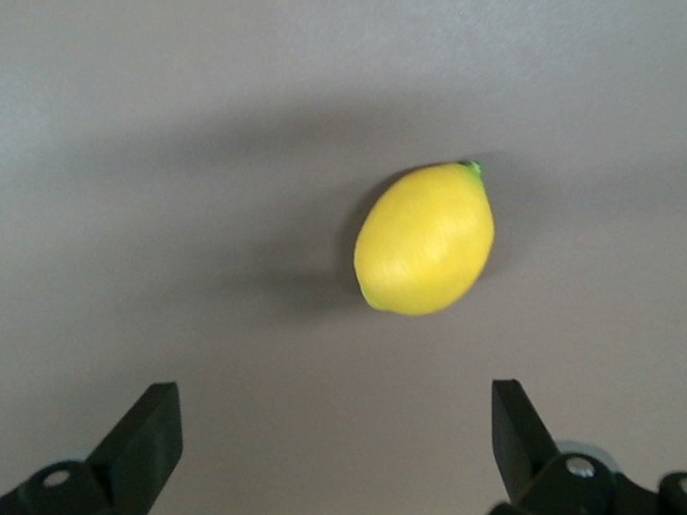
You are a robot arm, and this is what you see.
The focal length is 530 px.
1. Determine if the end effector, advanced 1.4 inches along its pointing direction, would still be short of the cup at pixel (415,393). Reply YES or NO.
I can't tell, because I don't see any cup.
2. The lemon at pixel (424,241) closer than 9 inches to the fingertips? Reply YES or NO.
YES.
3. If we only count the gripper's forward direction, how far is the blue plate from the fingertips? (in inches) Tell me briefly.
I can't spot any blue plate.
